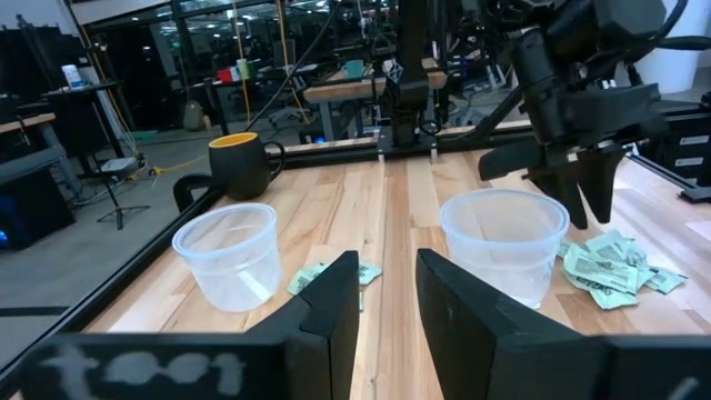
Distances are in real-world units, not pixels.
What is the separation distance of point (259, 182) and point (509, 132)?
1.712ft

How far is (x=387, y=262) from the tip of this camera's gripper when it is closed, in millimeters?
317

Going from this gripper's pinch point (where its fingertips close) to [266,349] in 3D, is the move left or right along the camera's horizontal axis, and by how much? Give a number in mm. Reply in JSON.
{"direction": "left", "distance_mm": 19}

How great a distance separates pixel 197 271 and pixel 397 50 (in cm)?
50.8

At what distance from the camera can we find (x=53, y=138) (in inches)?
130.89

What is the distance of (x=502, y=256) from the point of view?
0.899 feet

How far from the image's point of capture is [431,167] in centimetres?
68.0

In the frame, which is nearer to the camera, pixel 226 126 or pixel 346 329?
pixel 346 329

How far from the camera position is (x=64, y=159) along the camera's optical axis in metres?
3.264

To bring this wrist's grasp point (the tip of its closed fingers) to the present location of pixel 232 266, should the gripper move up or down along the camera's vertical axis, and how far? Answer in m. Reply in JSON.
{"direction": "down", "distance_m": 0.039}

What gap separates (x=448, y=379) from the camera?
8.0 centimetres

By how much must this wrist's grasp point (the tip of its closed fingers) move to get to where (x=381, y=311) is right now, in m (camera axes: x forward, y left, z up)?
(0.240, -0.013, -0.085)

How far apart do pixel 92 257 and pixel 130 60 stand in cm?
331.3

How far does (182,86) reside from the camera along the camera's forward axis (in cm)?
479.9

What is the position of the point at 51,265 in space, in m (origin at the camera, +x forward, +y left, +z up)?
(2.483, 2.143, -0.423)

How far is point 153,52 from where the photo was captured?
4622 millimetres

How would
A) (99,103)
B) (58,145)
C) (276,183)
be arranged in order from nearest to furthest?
(276,183)
(58,145)
(99,103)

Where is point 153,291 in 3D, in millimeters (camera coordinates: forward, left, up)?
(433, 248, -106)

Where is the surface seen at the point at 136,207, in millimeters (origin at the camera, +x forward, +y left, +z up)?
(3258, 2029, -25)

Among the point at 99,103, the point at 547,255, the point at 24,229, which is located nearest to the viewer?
the point at 547,255

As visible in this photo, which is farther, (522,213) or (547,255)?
(522,213)

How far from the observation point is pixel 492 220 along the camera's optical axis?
0.330 metres

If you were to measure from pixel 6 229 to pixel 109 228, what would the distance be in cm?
70.6

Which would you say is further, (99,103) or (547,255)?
(99,103)

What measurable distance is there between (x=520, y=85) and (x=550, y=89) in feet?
0.122

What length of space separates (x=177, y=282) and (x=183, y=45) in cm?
485.8

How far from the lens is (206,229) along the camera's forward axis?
387mm
